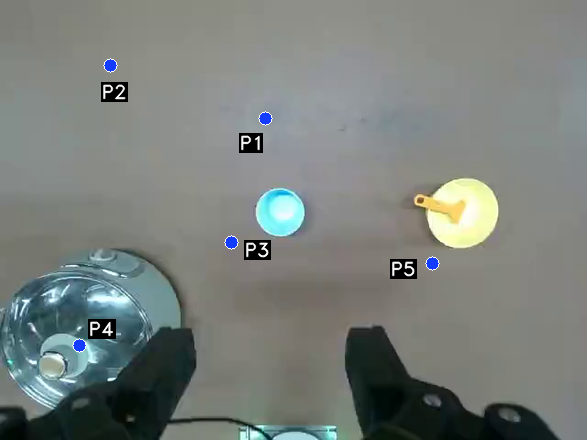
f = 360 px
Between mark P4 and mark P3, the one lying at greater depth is mark P3.
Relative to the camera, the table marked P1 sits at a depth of 61.9 centimeters.
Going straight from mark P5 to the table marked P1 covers 40.1 centimeters.
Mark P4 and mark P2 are 46.5 centimeters apart.
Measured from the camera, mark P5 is 65.5 centimeters away.
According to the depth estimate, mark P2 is 60.9 centimeters from the camera.
